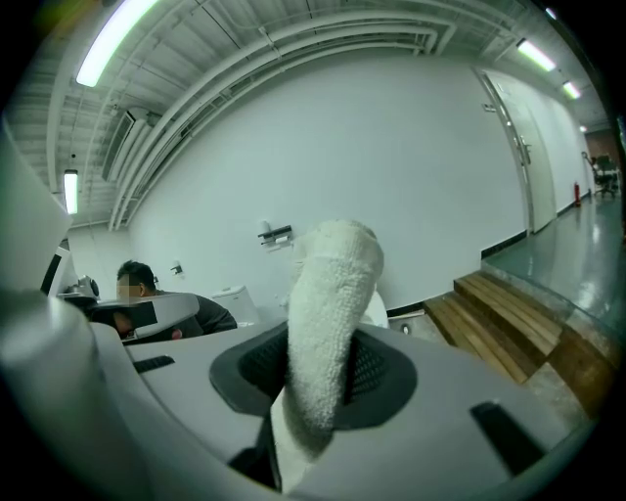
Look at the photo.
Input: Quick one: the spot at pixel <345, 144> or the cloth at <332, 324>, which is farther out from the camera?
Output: spot at pixel <345, 144>
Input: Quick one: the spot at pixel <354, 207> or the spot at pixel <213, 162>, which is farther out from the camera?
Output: spot at pixel <213, 162>
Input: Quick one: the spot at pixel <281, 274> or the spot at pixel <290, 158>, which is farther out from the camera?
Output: spot at pixel <281, 274>
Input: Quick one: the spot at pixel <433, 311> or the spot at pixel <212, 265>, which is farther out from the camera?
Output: spot at pixel <212, 265>
